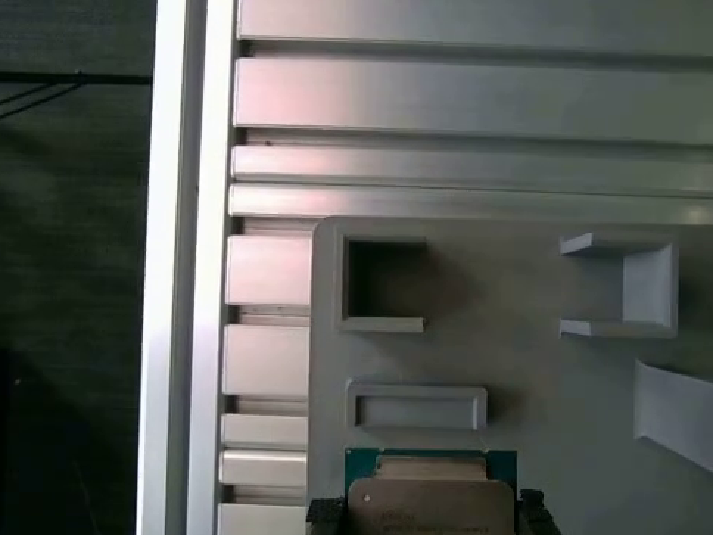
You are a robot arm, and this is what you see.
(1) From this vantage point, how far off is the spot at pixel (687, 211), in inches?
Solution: About 9.9in.
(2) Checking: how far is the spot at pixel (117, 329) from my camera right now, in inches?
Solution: About 45.0in.
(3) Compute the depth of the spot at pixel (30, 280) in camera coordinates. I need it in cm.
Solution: About 116.3cm.
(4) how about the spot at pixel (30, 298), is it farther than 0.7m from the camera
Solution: Yep.
